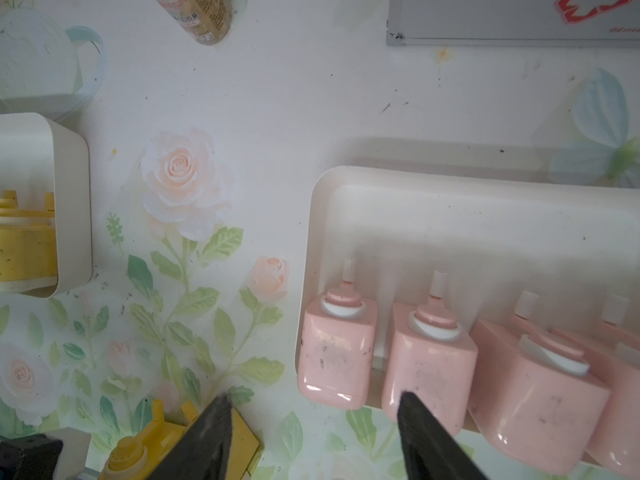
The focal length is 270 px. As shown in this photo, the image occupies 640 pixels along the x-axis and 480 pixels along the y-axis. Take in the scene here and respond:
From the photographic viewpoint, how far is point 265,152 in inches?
10.85

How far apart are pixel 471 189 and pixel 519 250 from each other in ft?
0.209

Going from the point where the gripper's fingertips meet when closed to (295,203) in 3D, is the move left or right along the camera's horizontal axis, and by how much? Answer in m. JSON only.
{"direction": "left", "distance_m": 0.023}

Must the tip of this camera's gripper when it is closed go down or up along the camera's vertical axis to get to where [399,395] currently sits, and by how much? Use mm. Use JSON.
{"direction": "down", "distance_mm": 45}

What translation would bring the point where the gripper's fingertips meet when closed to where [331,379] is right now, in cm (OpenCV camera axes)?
(0.9, 3.9, 9.7)

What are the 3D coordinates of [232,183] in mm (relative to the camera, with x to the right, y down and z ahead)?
(-93, -56, 284)

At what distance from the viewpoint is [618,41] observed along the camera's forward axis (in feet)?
0.679

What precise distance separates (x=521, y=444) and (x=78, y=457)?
322 millimetres

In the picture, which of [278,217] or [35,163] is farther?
[35,163]

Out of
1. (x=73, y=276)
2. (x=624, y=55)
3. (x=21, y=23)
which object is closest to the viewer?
(x=624, y=55)

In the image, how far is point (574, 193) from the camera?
208mm

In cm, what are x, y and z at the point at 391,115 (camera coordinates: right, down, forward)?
(6.4, -10.6, 25.0)

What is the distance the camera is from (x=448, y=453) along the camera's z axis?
65 millimetres

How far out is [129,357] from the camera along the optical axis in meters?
0.324

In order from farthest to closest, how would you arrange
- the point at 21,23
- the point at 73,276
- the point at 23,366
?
the point at 23,366 → the point at 21,23 → the point at 73,276

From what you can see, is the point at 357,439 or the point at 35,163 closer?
the point at 357,439

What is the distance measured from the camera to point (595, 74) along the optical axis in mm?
220

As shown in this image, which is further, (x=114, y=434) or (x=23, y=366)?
(x=23, y=366)

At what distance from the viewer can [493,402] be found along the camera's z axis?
0.587 feet

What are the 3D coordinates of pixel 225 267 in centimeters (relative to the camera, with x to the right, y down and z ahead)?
(-10.4, 2.9, 29.1)

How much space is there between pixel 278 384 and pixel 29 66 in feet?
1.522

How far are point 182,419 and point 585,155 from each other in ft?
1.546

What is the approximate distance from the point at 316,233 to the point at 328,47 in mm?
163

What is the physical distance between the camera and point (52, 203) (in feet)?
1.004

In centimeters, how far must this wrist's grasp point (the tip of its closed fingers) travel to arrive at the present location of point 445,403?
12.6

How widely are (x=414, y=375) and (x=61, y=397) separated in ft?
1.529

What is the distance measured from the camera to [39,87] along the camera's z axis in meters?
0.327
